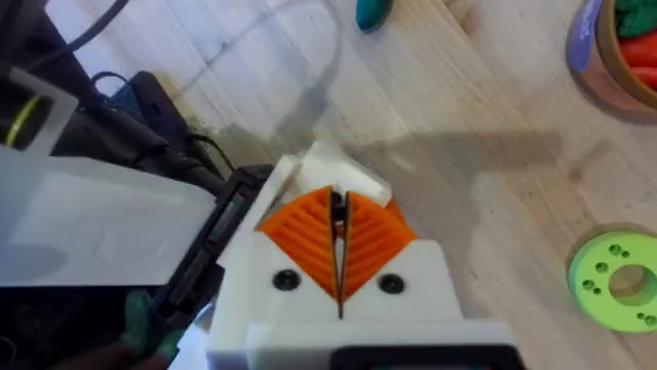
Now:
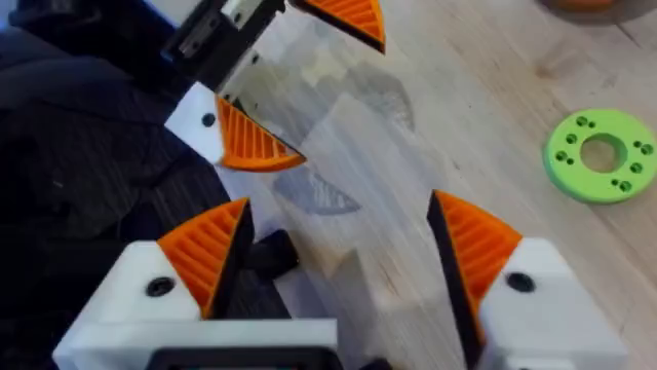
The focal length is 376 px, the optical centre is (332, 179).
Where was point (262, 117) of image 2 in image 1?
hidden
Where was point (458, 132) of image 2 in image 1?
[477, 239]
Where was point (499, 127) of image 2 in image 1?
[522, 238]
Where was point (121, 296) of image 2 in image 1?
on the gripper
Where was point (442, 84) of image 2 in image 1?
[462, 183]
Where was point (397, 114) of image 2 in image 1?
[410, 214]
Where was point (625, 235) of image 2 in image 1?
[641, 357]
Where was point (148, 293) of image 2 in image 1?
on the gripper
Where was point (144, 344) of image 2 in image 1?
on the gripper
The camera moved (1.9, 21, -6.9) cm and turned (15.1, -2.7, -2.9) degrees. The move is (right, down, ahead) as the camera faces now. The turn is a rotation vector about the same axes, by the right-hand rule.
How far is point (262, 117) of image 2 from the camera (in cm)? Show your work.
Same point in image 1: hidden, so can't triangulate
Depth ~ 46.5 cm
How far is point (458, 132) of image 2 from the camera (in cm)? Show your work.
Same point in image 1: (477, 239)
Lens distortion: small
Corrected for the turn = (477, 239) rotated by (-15.1, 2.7, 2.9) degrees = (505, 359)
Disparity in y = 359 - 132 = 227 px
Pixels from centre = 359 - 179 = 180 px
Depth = (focal length * move down - pixels from centre * move ahead) / disparity = (376 * 21 - 180 * (-6.9)) / 227 = (7896 - (-1242)) / 227 = 9138 / 227 = 40.3 cm
